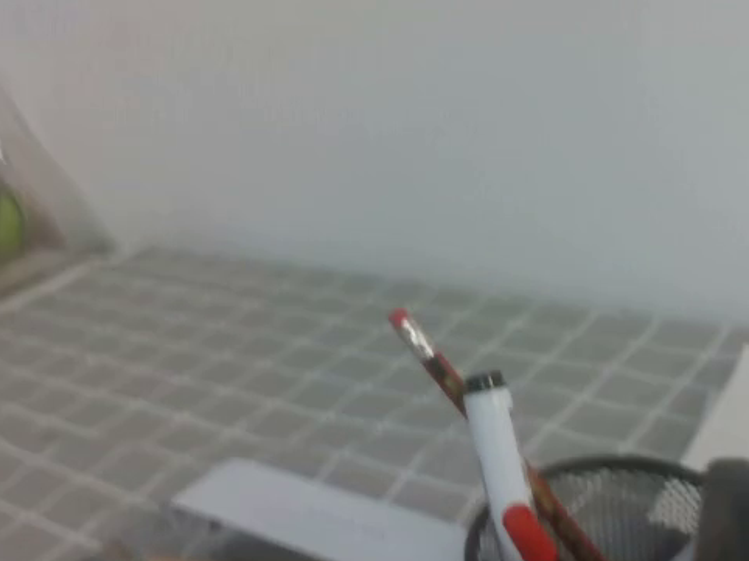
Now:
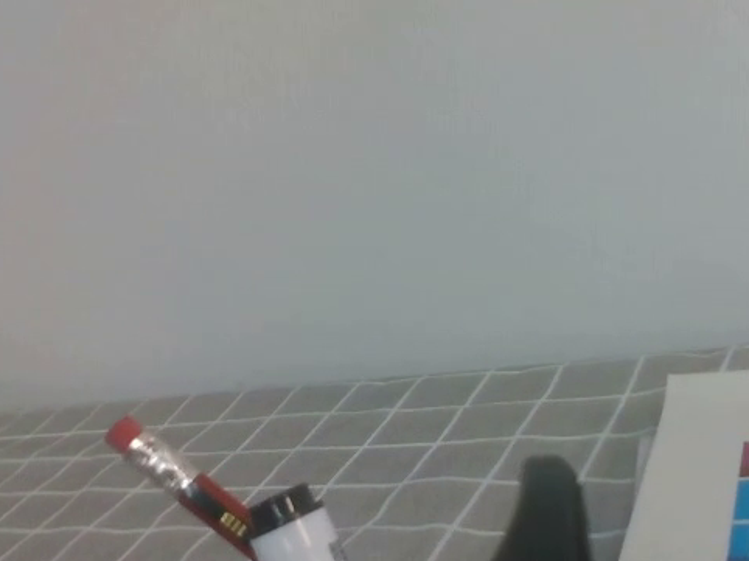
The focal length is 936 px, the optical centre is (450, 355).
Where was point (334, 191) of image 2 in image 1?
[506, 135]
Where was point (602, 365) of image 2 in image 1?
[693, 325]
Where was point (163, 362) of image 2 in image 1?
[330, 242]
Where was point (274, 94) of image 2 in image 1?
[475, 46]
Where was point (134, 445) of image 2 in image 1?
[405, 324]
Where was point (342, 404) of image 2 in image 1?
[473, 310]
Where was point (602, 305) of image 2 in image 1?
[705, 276]
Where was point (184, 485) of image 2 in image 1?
[429, 356]
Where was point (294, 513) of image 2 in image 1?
[491, 386]
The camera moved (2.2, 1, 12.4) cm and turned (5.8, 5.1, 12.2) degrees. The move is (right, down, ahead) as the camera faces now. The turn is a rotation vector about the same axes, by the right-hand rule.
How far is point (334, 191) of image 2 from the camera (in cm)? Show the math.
In image 1: (506, 135)
Lens distortion: small
Corrected for the turn = (506, 135) rotated by (-5.8, -5.1, -12.2) degrees = (386, 234)
Parallax in x = 386 - 334 = 52 px
Pixels from centre = 386 - 450 = -64 px
Depth = (focal length * move right - pixels from centre * move ahead) / parallax = (936 * 2.2 - (-64) * 12.4) / 52 = (2059.2 - (-793.6)) / 52 = 2852.8 / 52 = 54.9 cm
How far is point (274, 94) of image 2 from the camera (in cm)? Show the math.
In image 1: (475, 46)
Lens distortion: small
Corrected for the turn = (475, 46) rotated by (-5.8, -5.1, -12.2) degrees = (338, 157)
Parallax in x = 338 - 274 = 64 px
Pixels from centre = 338 - 450 = -112 px
Depth = (focal length * move right - pixels from centre * move ahead) / parallax = (936 * 2.2 - (-112) * 12.4) / 64 = (2059.2 - (-1388.8)) / 64 = 3448 / 64 = 53.9 cm
